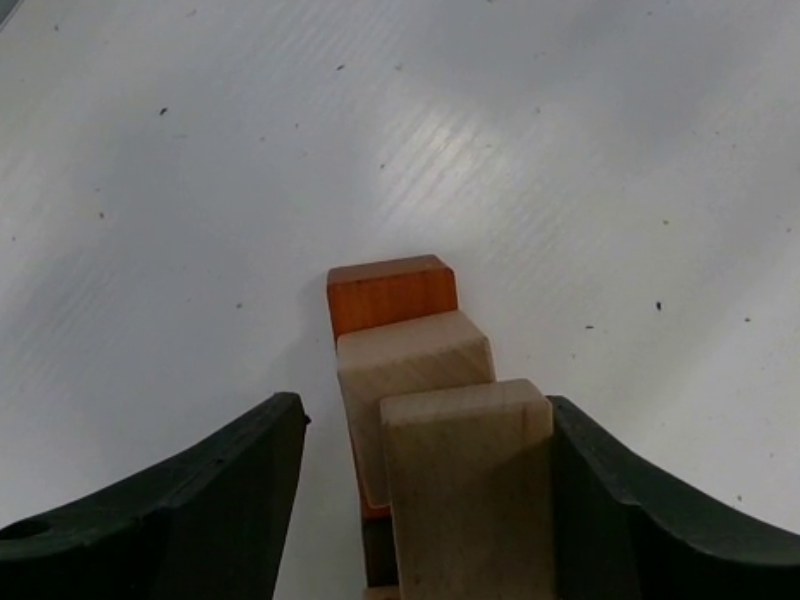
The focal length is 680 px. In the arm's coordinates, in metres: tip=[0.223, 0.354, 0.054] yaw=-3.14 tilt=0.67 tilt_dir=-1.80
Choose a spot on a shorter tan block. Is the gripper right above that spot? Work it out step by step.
Shorter tan block: at (410, 360)
Where the gripper would land: (418, 410)
Offset right in the picture ≈ -0.003 m
Offset up in the picture ≈ 0.016 m
Picture right, in the arm's axes = (cos(yaw), sin(yaw)) = (cos(-3.14), sin(-3.14)) = (-1.000, -0.002)
Picture up, in the arm's axes = (-sin(yaw), cos(yaw)) = (0.002, -1.000)
Move = offset right × picture right + offset up × picture up = -0.003 × (-1.000, -0.002) + 0.016 × (0.002, -1.000) = (0.003, -0.016) m
Target = tip + move = (0.223, 0.354) + (0.003, -0.016) = (0.226, 0.338) m
Length of the move = √(0.003² + (-0.016)²) = 0.016 m
Lined up (within 0.02 m)? 0.016 < 0.02, so yes
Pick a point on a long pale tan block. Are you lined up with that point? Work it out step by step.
Long pale tan block: at (465, 552)
Where the gripper would land: (418, 410)
Offset right in the picture ≈ 0.004 m
Offset up in the picture ≈ -0.016 m
Picture right, in the arm's axes = (cos(yaw), sin(yaw)) = (cos(-3.14), sin(-3.14)) = (-1.000, -0.002)
Picture up, in the arm's axes = (-sin(yaw), cos(yaw)) = (0.002, -1.000)
Move = offset right × picture right + offset up × picture up = 0.004 × (-1.000, -0.002) + (-0.016) × (0.002, -1.000) = (-0.004, 0.016) m
Target = tip + move = (0.223, 0.354) + (-0.004, 0.016) = (0.219, 0.370) m
Length of the move = √((-0.004)² + 0.016²) = 0.016 m
Lined up (within 0.02 m)? 0.016 < 0.02, so yes
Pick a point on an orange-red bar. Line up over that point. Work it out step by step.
Orange-red bar: at (389, 291)
Where the gripper would land: (418, 410)
Offset right in the picture ≈ -0.005 m
Offset up in the picture ≈ 0.025 m
Picture right, in the arm's axes = (cos(yaw), sin(yaw)) = (cos(-3.14), sin(-3.14)) = (-1.000, -0.002)
Picture up, in the arm's axes = (-sin(yaw), cos(yaw)) = (0.002, -1.000)
Move = offset right × picture right + offset up × picture up = -0.005 × (-1.000, -0.002) + 0.025 × (0.002, -1.000) = (0.005, -0.025) m
Target = tip + move = (0.223, 0.354) + (0.005, -0.025) = (0.228, 0.329) m
Length of the move = √(0.005² + (-0.025)²) = 0.025 m
Lined up before moving (within 0.02 m)? 0.025 ≥ 0.02, so no
